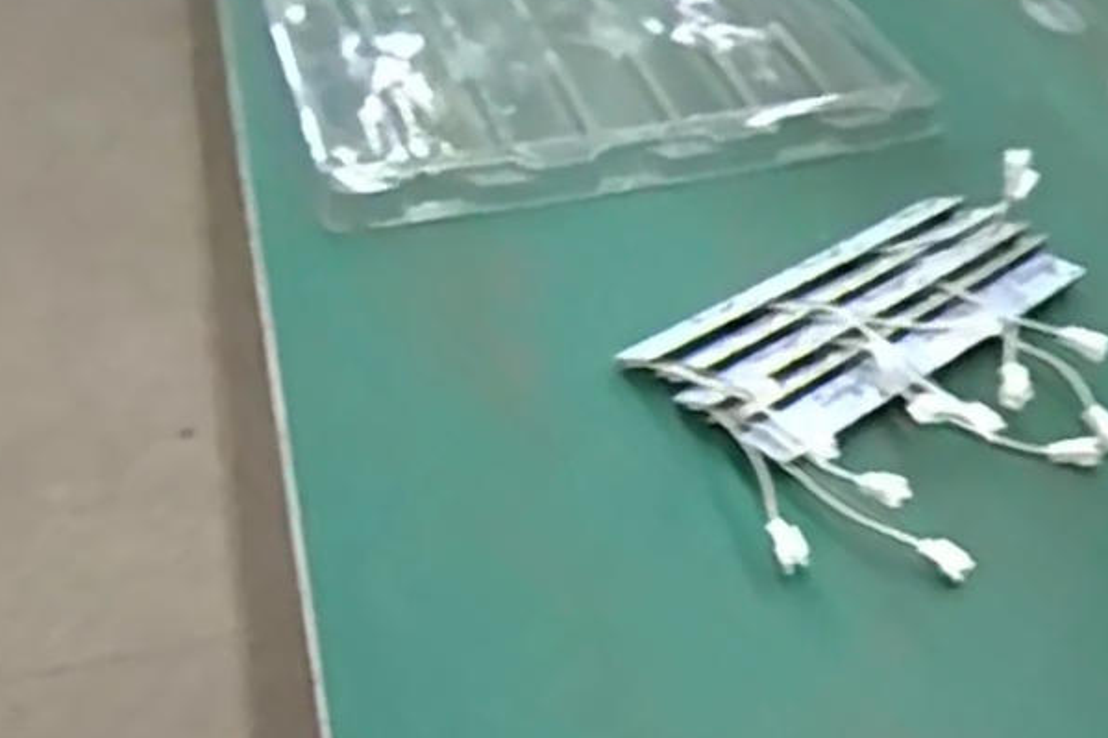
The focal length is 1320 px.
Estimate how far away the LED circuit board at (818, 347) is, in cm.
55.6
